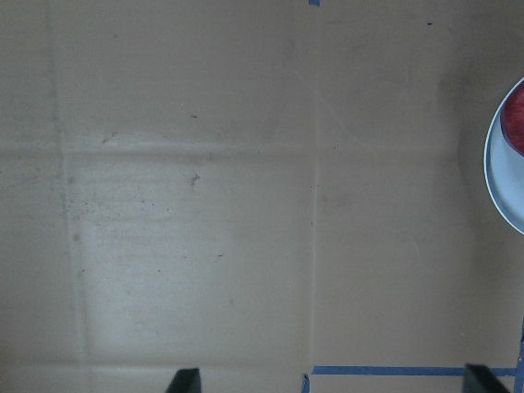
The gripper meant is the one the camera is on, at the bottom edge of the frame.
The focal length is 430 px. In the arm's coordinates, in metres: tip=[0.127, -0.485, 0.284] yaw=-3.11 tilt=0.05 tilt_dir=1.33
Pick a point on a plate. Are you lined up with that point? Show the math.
Plate: pixel (510, 175)
Where the gripper would land: (313, 240)
Error right in the picture ≈ 0.193 m
Error up in the picture ≈ 0.064 m
Picture right, in the arm's axes = (cos(yaw), sin(yaw)) = (cos(-3.11), sin(-3.11)) = (-1.000, -0.032)
Picture up, in the arm's axes = (-sin(yaw), cos(yaw)) = (0.032, -1.000)
Move = error right × picture right + error up × picture up = 0.193 × (-1.000, -0.032) + 0.064 × (0.032, -1.000) = (-0.191, -0.070) m
Target = tip + move = (0.127, -0.485) + (-0.191, -0.070) = (-0.064, -0.555) m
Distance to move = √((-0.191)² + (-0.070)²) = 0.203 m
Lined up (within 0.02 m)? 0.203 ≥ 0.02, so no
